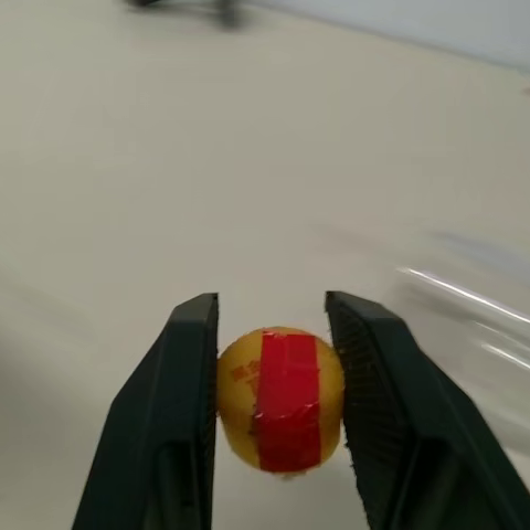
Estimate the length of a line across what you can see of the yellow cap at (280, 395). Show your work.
Physical size ≈ 2.6 cm
Edges: (280, 327), (280, 474)
Apparent size = 474 - 327 = 147 px
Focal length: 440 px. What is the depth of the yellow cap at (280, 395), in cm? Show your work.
Depth = focal length * physical size / apparent size = 440 * 2.6 / 147 = 7.8 cm
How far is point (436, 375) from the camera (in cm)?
6.6
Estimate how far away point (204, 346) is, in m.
0.07
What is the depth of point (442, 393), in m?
0.06
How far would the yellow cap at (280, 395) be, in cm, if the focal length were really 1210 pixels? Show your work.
Depth = focal length * physical size / apparent size = 1210 * 2.6 / 147 = 21.4 cm
